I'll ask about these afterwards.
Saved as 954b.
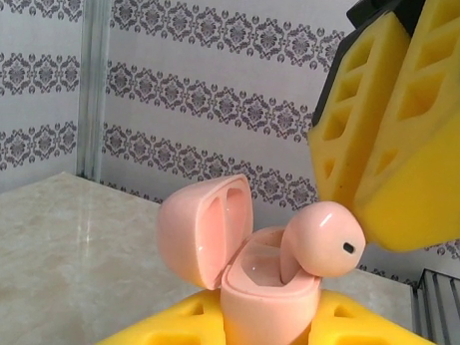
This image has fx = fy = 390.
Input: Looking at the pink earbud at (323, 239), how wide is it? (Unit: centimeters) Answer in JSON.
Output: {"estimate_cm": 1.8}
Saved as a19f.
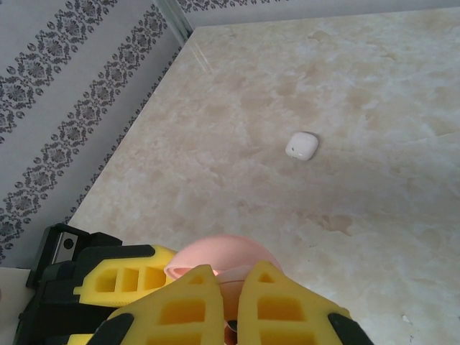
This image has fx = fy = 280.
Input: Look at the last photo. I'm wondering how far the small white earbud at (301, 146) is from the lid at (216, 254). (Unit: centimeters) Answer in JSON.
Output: {"estimate_cm": 36.7}
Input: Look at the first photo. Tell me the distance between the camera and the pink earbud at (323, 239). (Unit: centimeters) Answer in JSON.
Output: {"estimate_cm": 7.7}
